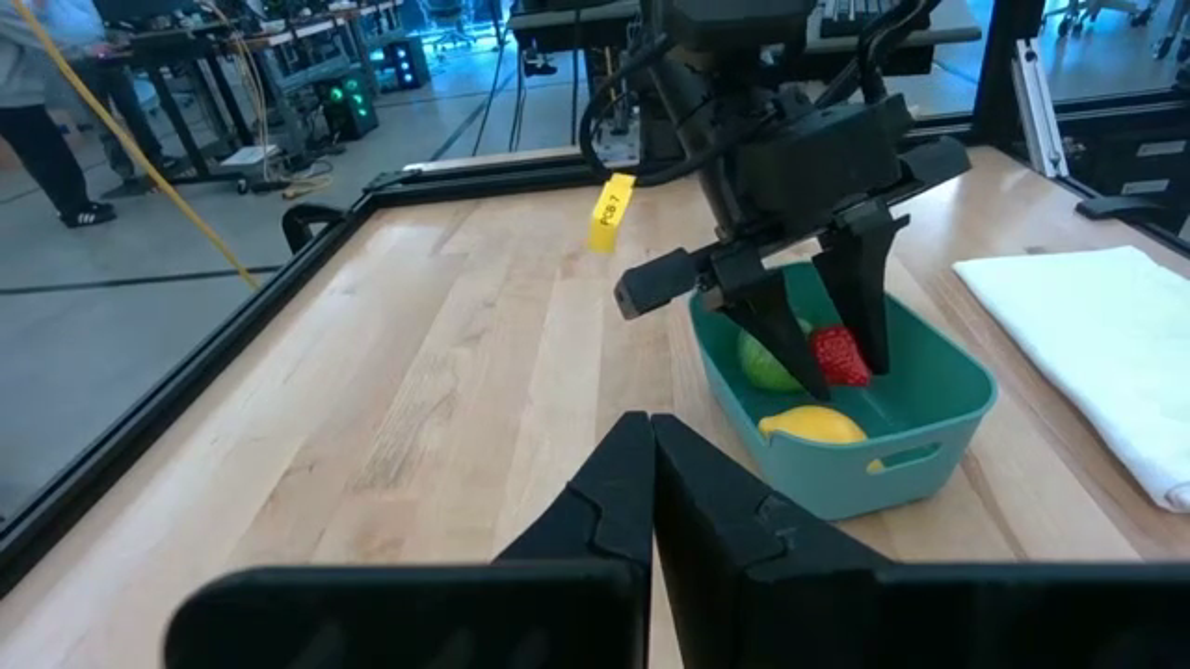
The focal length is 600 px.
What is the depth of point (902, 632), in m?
0.037
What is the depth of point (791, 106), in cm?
27.5
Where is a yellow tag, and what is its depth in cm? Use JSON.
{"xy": [608, 209], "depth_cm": 26.6}
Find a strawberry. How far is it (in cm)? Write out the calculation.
Location: (841, 354)
Edge pixels: (824, 327), (852, 386)
Size in the image = sqrt((852 - 824)**2 + (386 - 327)**2) = 65 px
Actual size ~ 3.3 cm
Depth = focal length * actual size / size in the image = 600 * 3.3 / 65 = 30.5 cm
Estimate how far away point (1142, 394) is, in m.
0.308
